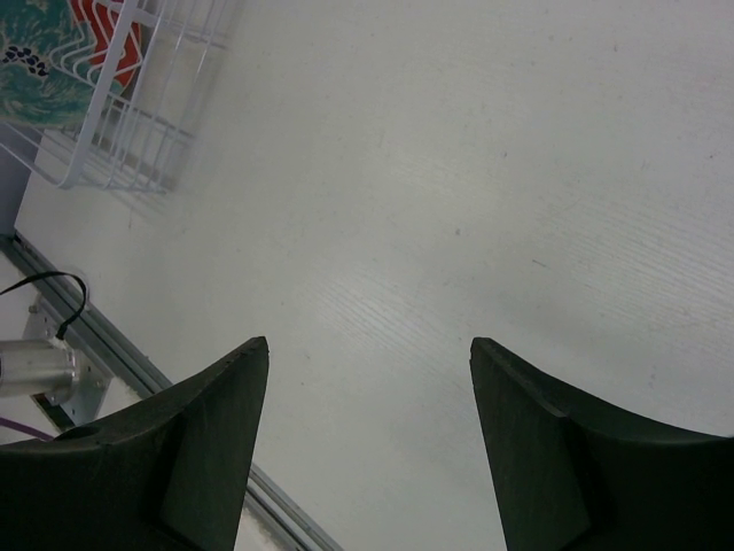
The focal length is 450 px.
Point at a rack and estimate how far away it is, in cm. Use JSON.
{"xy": [133, 134], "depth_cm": 53.6}
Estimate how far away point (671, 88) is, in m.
0.28
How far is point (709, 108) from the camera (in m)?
0.27
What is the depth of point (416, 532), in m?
0.33
